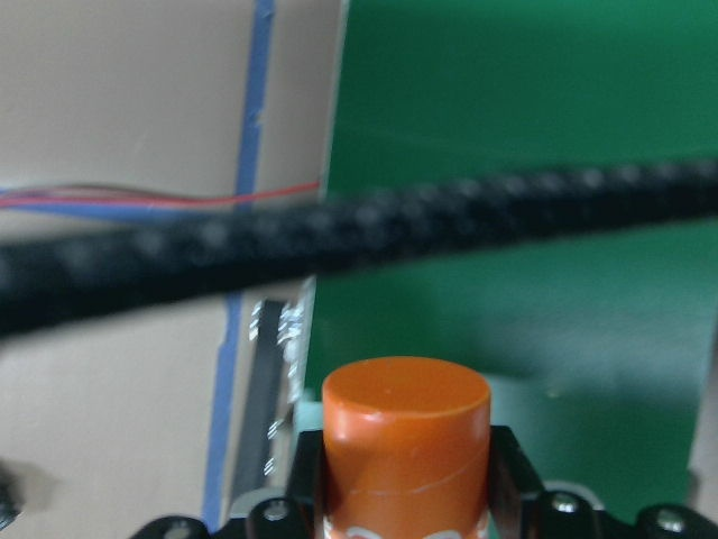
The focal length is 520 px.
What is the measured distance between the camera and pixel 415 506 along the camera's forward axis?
0.13 m

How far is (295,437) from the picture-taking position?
0.650 ft

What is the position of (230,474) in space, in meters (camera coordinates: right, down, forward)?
(-0.070, 0.107, 0.275)

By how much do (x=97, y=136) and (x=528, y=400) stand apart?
9.46 inches

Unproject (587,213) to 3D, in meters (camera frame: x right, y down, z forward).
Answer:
(0.082, -0.021, 0.189)

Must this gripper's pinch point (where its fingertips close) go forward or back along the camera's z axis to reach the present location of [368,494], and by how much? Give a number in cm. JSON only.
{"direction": "back", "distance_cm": 2.8}

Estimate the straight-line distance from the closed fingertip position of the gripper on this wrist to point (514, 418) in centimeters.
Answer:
5.9

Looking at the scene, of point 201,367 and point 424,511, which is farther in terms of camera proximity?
point 201,367

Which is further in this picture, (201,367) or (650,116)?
(201,367)

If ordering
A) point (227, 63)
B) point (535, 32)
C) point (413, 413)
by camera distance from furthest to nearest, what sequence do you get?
point (227, 63), point (535, 32), point (413, 413)

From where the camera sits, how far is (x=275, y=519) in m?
0.11

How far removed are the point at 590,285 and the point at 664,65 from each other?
0.276 ft

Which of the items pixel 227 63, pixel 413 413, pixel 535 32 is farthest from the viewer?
pixel 227 63

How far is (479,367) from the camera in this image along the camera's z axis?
0.20 meters

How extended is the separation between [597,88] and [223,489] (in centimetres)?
25.7

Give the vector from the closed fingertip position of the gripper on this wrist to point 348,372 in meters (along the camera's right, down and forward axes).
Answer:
(-0.016, -0.028, -0.007)

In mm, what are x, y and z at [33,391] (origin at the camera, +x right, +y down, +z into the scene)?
(-174, 63, 275)

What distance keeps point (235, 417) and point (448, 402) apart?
0.557 ft

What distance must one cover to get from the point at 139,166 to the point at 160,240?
13.9 cm

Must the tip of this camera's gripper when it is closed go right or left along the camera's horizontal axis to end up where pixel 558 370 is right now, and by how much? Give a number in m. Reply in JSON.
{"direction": "right", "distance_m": 0.062}

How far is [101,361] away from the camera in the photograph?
273 millimetres

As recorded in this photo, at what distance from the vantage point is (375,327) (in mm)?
197

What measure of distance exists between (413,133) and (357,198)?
3.3 cm

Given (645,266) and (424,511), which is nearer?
(424,511)

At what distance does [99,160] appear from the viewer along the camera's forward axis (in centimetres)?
26.6

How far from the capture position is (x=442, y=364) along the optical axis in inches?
6.30

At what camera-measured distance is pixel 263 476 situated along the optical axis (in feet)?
0.73
